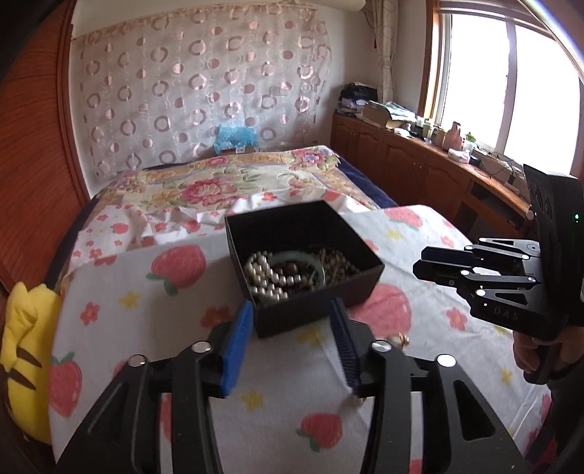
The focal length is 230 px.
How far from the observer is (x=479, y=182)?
0.876 meters

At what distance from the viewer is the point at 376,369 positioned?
6.5 centimetres

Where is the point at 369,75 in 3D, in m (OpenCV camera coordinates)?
(0.782, -1.748, 1.670)

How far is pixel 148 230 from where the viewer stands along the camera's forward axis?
0.657 metres

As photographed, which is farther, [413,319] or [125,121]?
[125,121]

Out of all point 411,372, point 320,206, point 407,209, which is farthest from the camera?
point 407,209

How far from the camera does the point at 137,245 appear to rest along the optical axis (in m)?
0.621

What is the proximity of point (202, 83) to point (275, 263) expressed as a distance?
6.293 feet

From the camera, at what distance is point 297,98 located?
1718mm

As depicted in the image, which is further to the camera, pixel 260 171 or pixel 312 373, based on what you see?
pixel 260 171

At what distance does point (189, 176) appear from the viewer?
3.557 feet

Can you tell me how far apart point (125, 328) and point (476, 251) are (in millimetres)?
360

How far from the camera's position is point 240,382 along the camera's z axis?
163mm

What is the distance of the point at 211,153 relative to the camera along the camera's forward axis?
181.6 centimetres

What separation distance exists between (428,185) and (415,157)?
21.8 cm

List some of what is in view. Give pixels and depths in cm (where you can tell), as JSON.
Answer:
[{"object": "black open box", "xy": [313, 309], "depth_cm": 19.4}, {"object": "bed", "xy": [219, 189], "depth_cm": 98.8}, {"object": "white pearl necklace", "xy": [265, 275]}, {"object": "pale green bangle", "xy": [302, 257]}, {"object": "yellow plush toy", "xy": [26, 349]}, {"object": "brown bead string", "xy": [338, 265]}]

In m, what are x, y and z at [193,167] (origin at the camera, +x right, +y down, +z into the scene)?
(-0.569, -0.464, 1.152)

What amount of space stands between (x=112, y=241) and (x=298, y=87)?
189.2 cm
